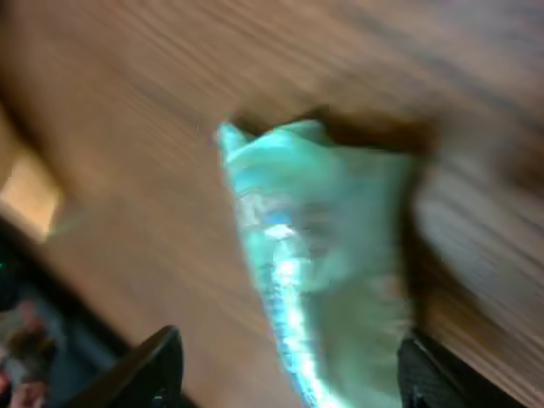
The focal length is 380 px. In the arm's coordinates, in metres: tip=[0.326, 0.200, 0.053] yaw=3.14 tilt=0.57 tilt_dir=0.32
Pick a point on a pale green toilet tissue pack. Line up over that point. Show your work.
Pale green toilet tissue pack: pixel (316, 188)
Spot straight below the gripper: (335, 280)
Gap right in the image: about -0.011 m
Gap up in the image: about 0.026 m
Image right, in the arm's axes = (cos(yaw), sin(yaw)) = (cos(3.14), sin(3.14)) = (-1.000, 0.002)
Image up, in the arm's axes = (-sin(yaw), cos(yaw)) = (-0.002, -1.000)
Move = gap right * image right + gap up * image up = -0.011 * (-1.000, 0.002) + 0.026 * (-0.002, -1.000) = (0.011, -0.026) m
New position = tip + move = (0.326, 0.200) + (0.011, -0.026) = (0.337, 0.174) m
Length of the move = sqrt(0.011^2 + (-0.026)^2) = 0.028 m
Lined up before the move (within 0.02 m)? 0.028 >= 0.02, so no
